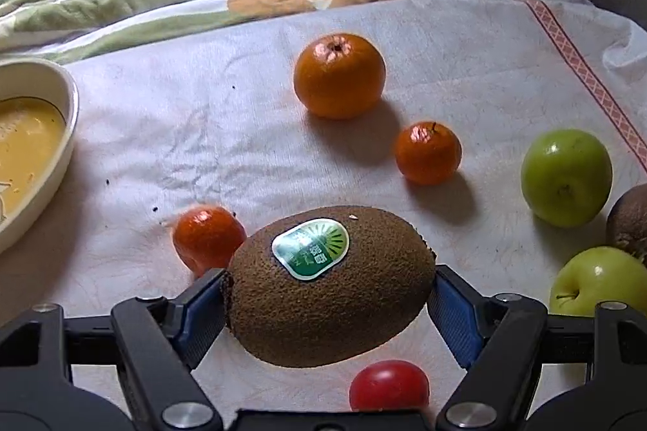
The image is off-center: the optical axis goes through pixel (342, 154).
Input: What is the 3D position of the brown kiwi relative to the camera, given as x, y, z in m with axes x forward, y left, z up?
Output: [0.121, -0.001, -0.030]
